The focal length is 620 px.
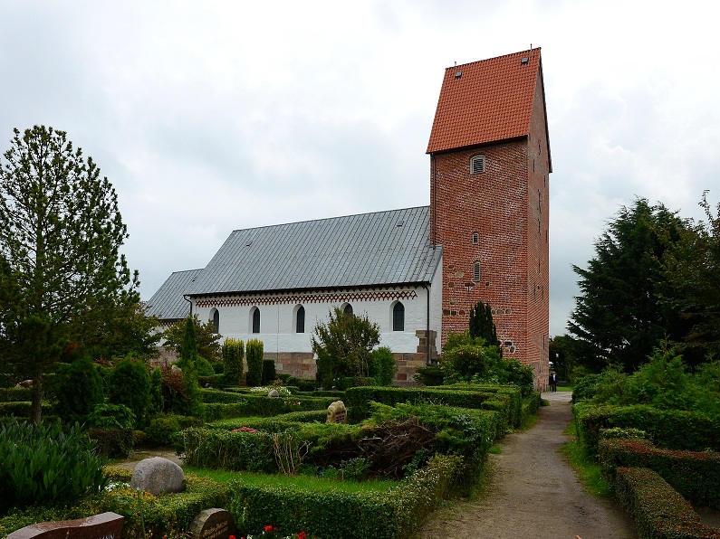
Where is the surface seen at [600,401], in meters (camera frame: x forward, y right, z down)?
(12.83, 4.99, 2.76)

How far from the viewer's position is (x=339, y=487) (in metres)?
6.75

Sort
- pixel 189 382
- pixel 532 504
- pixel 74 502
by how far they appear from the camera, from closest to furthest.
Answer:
pixel 74 502 → pixel 532 504 → pixel 189 382

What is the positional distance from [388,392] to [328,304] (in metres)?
12.4

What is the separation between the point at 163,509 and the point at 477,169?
20.6 metres

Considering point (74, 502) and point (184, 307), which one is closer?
point (74, 502)

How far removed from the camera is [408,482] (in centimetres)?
668

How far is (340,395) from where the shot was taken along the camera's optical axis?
60.2 feet

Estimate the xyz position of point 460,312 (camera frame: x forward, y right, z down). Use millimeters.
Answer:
(23522, 3831, 1638)

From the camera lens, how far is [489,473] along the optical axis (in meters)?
9.55

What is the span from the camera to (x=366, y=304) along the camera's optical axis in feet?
81.2

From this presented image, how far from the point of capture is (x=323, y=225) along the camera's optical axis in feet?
99.3

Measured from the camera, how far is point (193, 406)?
13439 mm

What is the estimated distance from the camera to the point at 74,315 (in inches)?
408

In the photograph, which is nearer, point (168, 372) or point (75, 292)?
point (75, 292)

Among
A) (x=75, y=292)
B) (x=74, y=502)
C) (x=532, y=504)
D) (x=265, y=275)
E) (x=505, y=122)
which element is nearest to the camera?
(x=74, y=502)

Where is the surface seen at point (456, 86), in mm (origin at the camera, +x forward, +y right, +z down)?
(26239, 4119, -7792)

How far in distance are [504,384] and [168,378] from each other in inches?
368

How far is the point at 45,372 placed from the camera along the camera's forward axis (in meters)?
10.3

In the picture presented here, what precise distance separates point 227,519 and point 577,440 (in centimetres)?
854

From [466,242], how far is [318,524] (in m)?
18.8

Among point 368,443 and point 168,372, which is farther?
point 168,372

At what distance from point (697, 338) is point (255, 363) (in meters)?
16.0
